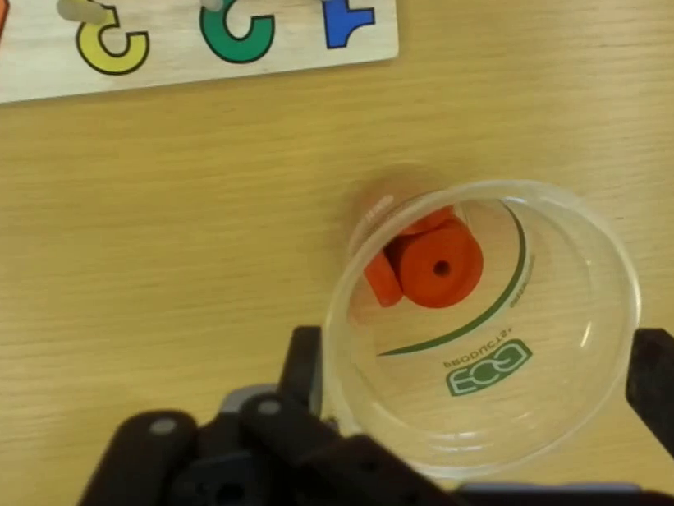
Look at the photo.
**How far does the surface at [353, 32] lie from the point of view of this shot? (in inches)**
Approximately 9.1 in

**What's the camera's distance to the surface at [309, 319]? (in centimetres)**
Approximately 28.2 cm

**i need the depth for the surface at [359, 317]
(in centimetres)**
Approximately 28.4 cm

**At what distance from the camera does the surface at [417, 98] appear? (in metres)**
Approximately 0.254 m

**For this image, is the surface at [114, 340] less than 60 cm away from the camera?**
Yes

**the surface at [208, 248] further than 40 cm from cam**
No

